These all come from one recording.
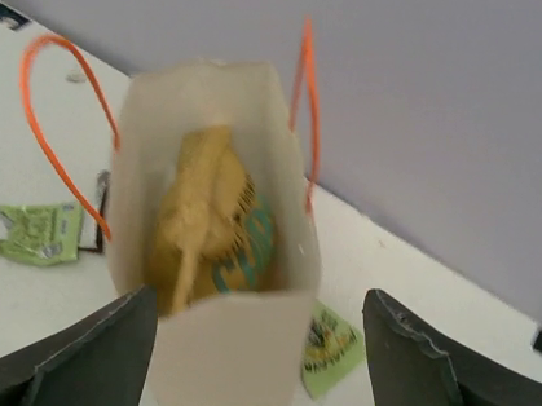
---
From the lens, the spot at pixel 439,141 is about 20.5 inches away.
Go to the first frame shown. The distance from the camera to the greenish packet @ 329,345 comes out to 21.1 inches.
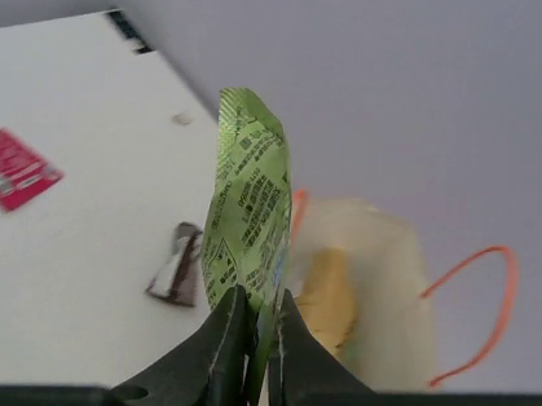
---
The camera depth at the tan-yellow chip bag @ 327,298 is 16.6 inches.
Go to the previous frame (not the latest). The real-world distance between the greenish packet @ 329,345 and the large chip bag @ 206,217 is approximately 10.1 inches.
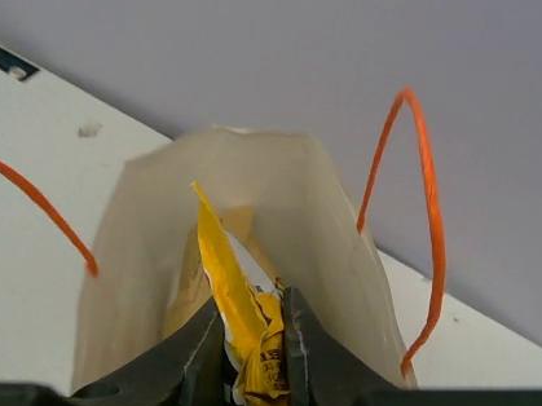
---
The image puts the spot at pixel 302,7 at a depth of 16.1 inches.
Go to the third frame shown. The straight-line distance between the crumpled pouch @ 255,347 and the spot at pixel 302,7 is 13.6 inches.
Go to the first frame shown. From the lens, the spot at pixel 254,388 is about 15.6 inches away.
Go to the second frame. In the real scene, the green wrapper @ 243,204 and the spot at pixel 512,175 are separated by 16.8 inches, point to point.
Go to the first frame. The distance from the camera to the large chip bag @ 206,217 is 14.0 inches.
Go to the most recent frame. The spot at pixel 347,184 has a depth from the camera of 20.4 inches.
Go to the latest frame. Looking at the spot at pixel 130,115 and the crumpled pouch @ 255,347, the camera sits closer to the crumpled pouch @ 255,347.
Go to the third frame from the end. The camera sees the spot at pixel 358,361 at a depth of 21.2 inches.
